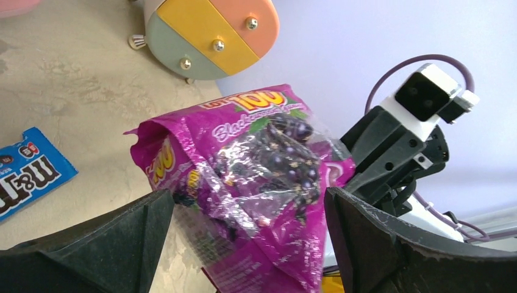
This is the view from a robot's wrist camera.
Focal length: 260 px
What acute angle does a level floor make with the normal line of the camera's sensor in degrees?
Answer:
21°
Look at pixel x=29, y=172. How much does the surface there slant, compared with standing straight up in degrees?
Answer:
75°
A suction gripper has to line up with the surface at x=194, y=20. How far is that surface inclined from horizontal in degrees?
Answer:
87°
